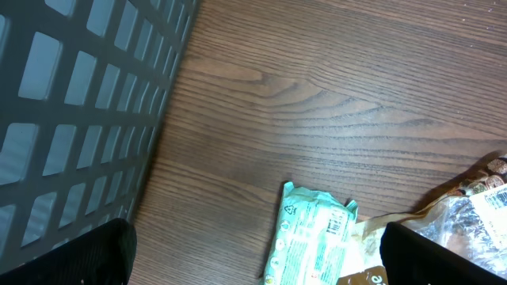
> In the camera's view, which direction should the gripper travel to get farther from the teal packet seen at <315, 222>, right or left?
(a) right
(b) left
(b)
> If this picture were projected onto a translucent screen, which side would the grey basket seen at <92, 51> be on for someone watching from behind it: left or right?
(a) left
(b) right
(b)
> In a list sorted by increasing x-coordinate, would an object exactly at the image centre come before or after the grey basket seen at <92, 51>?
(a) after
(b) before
(a)
